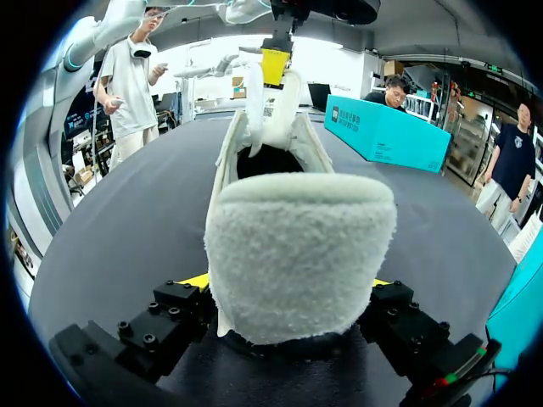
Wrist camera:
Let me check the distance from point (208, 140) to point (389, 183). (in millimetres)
456 mm

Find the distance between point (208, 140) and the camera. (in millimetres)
437 mm

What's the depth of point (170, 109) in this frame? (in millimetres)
1654 mm

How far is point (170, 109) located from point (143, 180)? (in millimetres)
2195 mm

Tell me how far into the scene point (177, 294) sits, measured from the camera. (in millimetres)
61 mm

